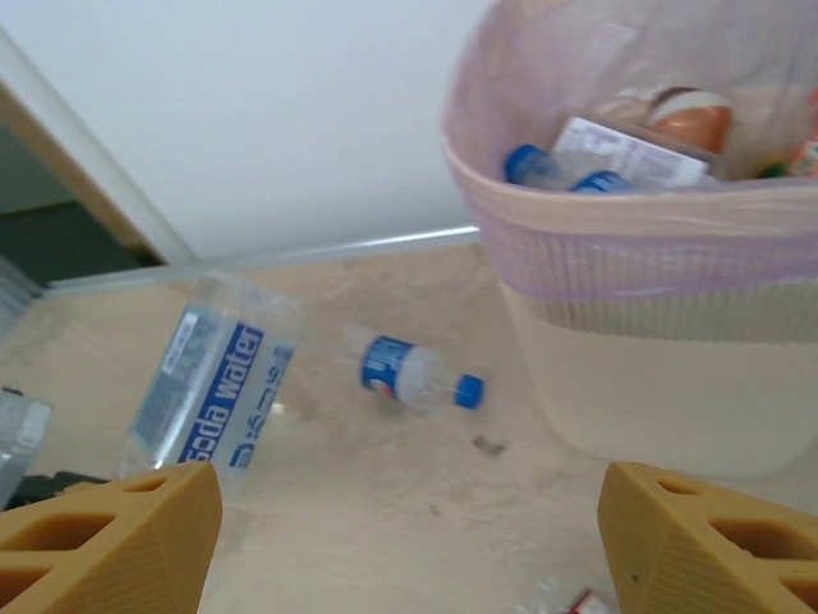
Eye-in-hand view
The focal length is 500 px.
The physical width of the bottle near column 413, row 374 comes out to 5.6 cm.
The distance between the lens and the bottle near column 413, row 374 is 47.0 cm.
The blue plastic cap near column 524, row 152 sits 33.8 cm from the camera.
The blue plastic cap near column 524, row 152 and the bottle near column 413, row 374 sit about 22.5 cm from each other.
